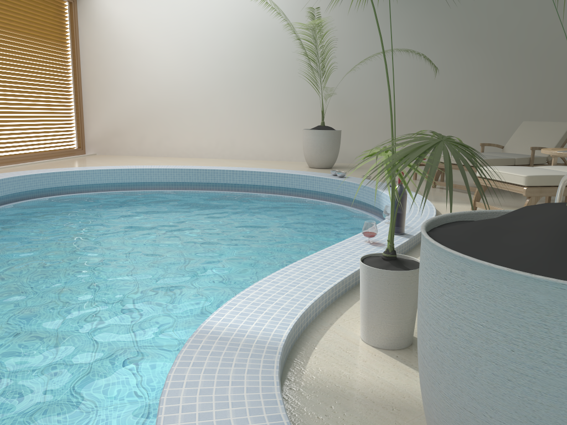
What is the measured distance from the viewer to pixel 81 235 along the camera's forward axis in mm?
4561

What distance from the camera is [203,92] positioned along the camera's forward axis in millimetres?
9400

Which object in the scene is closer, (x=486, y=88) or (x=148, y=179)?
(x=148, y=179)

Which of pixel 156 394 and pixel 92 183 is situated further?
pixel 92 183

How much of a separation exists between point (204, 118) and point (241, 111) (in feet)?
2.42

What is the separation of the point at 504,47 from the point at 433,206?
544 cm

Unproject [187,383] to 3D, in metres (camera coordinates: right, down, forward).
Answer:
(-0.29, 0.52, 1.49)

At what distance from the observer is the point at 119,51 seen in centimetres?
948

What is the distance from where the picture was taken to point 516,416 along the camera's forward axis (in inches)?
32.9

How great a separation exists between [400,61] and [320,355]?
7908 millimetres

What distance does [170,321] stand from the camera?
2.73m

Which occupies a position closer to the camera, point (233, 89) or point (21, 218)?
point (21, 218)

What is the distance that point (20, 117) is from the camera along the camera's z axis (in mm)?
8378

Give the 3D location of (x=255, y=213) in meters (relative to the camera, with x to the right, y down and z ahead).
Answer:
(-0.33, 0.01, 5.74)

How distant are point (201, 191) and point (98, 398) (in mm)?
5393

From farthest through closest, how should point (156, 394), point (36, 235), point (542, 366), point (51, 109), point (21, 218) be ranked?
point (51, 109), point (21, 218), point (36, 235), point (156, 394), point (542, 366)

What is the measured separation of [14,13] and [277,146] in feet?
16.3

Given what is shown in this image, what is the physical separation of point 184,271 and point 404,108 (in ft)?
21.4

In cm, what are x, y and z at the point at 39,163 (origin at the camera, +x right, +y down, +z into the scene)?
(-405, -81, 813)

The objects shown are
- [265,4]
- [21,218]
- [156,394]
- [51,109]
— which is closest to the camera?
[156,394]

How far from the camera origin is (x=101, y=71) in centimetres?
961

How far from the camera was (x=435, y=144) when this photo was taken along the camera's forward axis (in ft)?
5.06

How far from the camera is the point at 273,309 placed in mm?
2069
